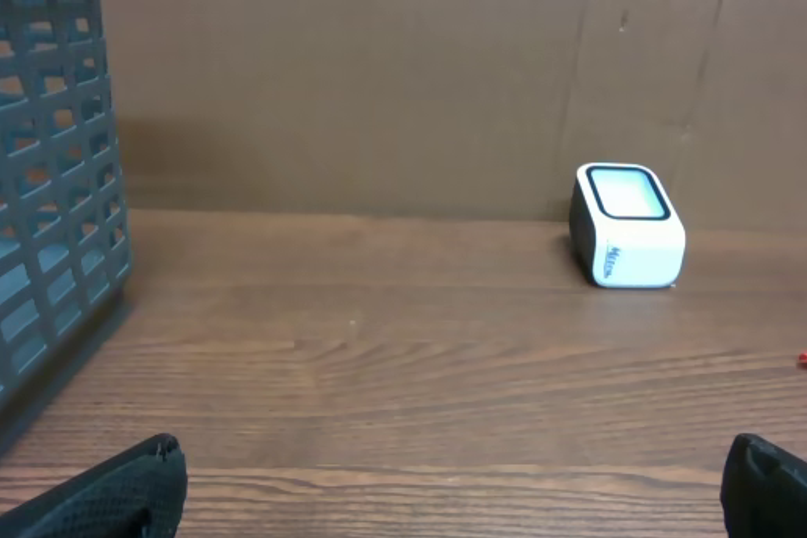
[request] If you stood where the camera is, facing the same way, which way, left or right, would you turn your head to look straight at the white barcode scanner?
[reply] right
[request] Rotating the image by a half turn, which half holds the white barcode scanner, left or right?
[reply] left
